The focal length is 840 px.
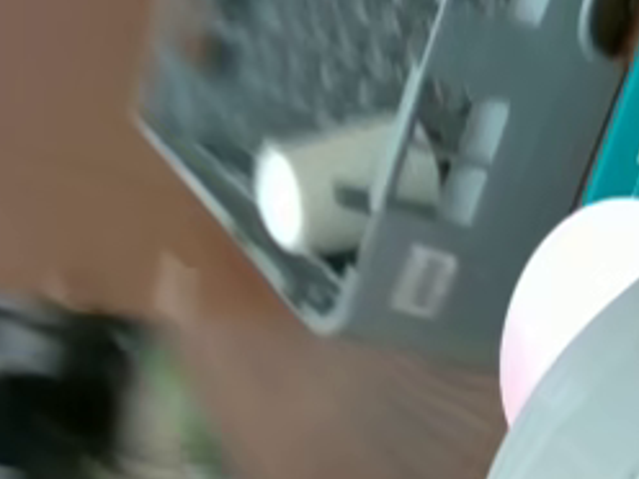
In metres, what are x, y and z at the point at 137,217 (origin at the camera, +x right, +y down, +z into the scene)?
(-0.186, -0.021, 0.931)

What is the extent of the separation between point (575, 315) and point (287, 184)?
170 mm

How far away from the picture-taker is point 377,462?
518mm

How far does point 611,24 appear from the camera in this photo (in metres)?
0.395

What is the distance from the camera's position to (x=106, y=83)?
2.884 feet

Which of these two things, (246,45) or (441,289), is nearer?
(441,289)

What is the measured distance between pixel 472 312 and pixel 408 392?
11.0cm

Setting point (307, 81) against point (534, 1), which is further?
point (307, 81)

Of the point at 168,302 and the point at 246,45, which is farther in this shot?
the point at 168,302

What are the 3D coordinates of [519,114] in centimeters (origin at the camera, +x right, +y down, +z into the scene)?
(9.3, -5.8, 38.5)

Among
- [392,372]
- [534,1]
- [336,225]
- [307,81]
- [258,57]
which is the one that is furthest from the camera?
[258,57]

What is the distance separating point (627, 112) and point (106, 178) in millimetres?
645

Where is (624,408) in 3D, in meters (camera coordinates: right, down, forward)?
(0.028, 0.016, 0.073)

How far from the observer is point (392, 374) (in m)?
0.519

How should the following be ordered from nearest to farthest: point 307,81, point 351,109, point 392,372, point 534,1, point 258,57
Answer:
point 534,1 → point 392,372 → point 351,109 → point 307,81 → point 258,57

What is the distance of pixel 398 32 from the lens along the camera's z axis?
1.816 ft

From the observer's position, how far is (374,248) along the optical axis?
15.07 inches

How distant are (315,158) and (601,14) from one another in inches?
6.39

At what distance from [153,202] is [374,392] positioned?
1.533 feet

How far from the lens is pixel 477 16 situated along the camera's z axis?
0.365m

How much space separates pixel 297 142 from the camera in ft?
1.525

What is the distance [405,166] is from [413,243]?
3.6 cm

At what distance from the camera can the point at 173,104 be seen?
0.815 metres
